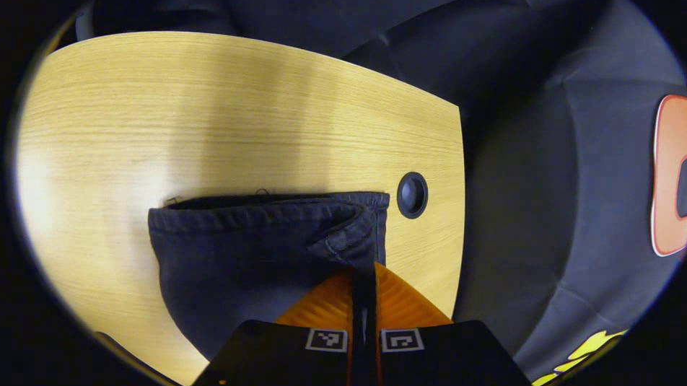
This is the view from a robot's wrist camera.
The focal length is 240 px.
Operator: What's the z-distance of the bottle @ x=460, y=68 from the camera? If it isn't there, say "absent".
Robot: absent
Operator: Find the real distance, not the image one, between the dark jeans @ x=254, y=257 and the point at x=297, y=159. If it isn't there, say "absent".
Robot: 9 centimeters
